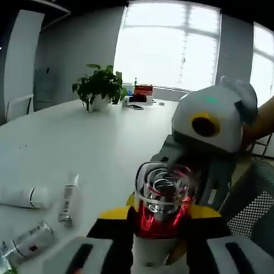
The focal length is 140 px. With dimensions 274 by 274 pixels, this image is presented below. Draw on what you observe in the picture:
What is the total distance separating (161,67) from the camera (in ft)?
7.003

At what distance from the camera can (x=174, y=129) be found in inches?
5.86

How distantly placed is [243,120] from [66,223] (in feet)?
0.995

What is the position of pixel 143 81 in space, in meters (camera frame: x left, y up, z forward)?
(-0.090, 0.979, 2.298)

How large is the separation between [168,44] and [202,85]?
939 mm

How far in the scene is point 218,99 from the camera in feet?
0.336

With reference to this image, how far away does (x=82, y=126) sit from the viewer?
0.648m

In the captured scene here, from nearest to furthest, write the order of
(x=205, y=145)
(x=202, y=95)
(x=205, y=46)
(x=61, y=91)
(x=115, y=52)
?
(x=202, y=95) < (x=205, y=145) < (x=205, y=46) < (x=115, y=52) < (x=61, y=91)

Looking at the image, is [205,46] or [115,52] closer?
[205,46]

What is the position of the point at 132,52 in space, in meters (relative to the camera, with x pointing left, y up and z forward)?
(0.138, 1.502, 2.142)

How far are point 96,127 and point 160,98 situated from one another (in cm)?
185.4

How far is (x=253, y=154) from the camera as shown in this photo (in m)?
2.000

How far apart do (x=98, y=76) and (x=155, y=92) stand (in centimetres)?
159.2

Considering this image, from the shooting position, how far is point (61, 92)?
2.626m

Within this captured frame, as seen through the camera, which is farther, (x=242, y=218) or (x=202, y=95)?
(x=242, y=218)

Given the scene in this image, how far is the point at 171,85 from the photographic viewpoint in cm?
220.0

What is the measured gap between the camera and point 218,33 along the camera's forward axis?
5.268 feet
